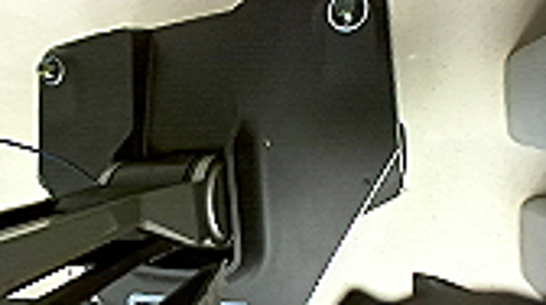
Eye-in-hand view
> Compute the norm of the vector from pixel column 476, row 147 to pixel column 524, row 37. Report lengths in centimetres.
23.4
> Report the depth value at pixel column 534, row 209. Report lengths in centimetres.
56.2
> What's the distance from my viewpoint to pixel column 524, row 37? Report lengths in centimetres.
58.1
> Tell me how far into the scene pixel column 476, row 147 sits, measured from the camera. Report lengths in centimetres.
61.1
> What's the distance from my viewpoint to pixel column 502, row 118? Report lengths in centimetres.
59.9
